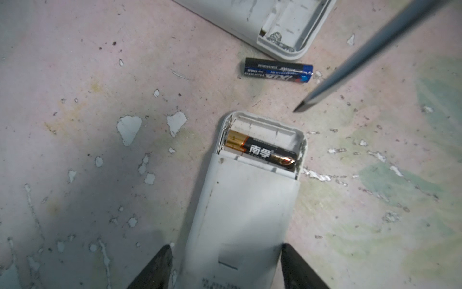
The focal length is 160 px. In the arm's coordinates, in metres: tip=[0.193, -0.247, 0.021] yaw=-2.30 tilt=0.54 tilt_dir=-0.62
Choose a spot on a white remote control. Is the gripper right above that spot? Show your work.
White remote control: pixel (245, 212)
Where the gripper would land: (223, 252)
Gap right in the picture ≈ 0.013 m
Gap up in the picture ≈ 0.022 m
Picture right, in the arm's axes = (cos(yaw), sin(yaw)) = (cos(-2.30), sin(-2.30)) = (-0.666, -0.746)
Picture up, in the arm's axes = (-sin(yaw), cos(yaw)) = (0.746, -0.666)
Move = gap right × picture right + gap up × picture up = 0.013 × (-0.666, -0.746) + 0.022 × (0.746, -0.666) = (0.008, -0.024) m
Goal = tip + move = (0.193, -0.247) + (0.008, -0.024) = (0.201, -0.271) m
Length of the move = √(0.008² + (-0.024)²) = 0.025 m
Lined up (within 0.02 m)? 0.025 ≥ 0.02, so no
